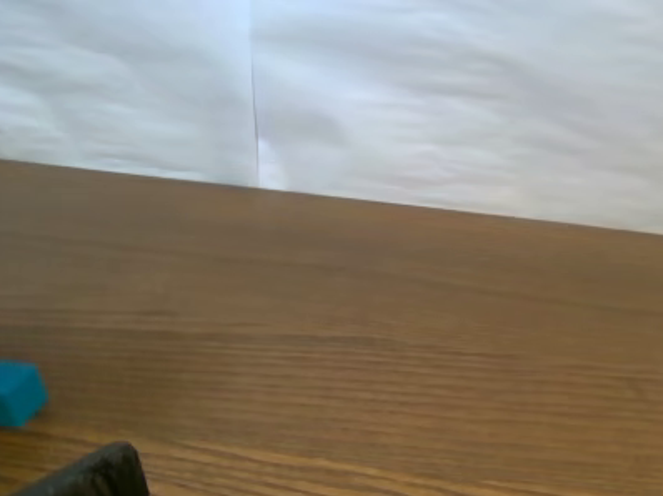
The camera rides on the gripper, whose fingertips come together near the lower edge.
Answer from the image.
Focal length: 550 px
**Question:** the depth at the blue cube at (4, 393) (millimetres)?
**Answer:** 305

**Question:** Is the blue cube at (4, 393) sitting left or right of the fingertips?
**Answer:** left

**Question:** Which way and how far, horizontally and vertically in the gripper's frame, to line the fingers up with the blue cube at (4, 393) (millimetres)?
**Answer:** left 229; down 114

